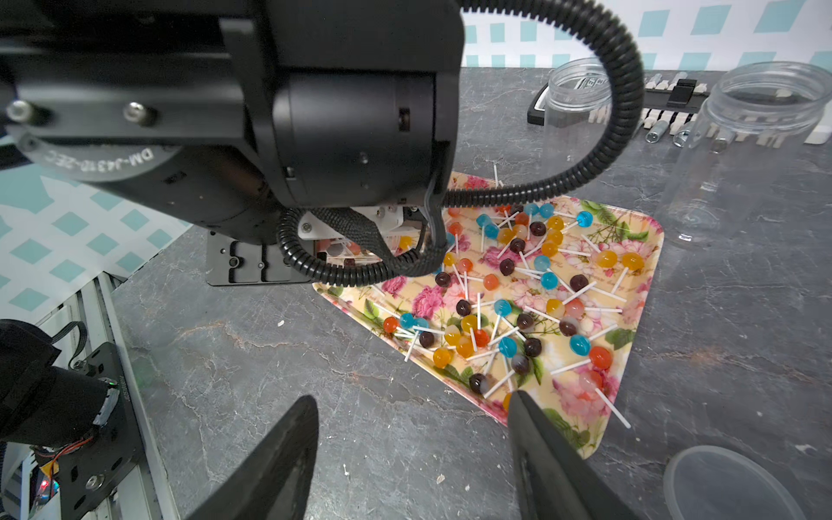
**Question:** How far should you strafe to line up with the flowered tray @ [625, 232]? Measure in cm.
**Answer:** right by 20.3 cm

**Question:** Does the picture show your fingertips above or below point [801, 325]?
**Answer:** below

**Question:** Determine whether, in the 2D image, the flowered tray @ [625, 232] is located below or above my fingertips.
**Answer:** above

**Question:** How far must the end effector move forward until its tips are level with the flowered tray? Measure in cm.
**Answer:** about 19.4 cm

